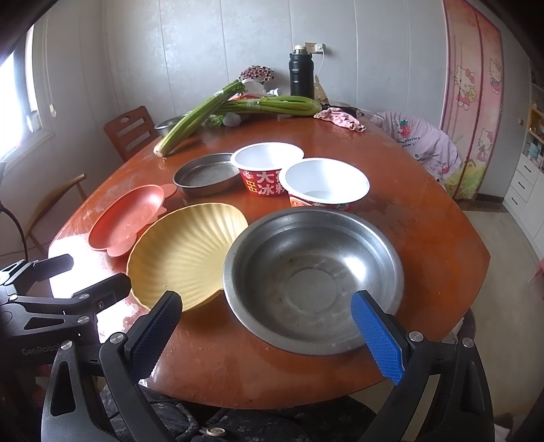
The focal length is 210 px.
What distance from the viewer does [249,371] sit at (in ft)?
0.453

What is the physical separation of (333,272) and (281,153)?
22.1 centimetres

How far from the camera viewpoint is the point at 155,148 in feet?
1.579

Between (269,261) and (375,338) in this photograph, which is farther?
(269,261)

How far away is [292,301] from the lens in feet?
0.590

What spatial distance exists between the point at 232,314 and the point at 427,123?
1.402m

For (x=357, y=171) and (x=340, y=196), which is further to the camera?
(x=340, y=196)

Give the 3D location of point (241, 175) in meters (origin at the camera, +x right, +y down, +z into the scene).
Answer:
(-0.040, -0.085, 0.302)

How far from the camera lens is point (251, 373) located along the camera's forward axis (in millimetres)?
137

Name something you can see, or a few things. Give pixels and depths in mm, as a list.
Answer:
- large steel bowl (313,279): 195 mm

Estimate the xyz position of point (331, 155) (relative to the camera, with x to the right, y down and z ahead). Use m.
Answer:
(0.133, -0.163, 0.409)

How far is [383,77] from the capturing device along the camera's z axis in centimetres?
90.1

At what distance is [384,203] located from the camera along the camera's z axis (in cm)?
28.1

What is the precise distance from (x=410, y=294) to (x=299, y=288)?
117 mm

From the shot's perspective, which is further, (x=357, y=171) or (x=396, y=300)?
(x=357, y=171)

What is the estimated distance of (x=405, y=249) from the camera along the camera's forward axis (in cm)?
21.4

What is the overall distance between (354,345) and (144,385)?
0.174m

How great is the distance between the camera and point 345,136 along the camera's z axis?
1.668 feet
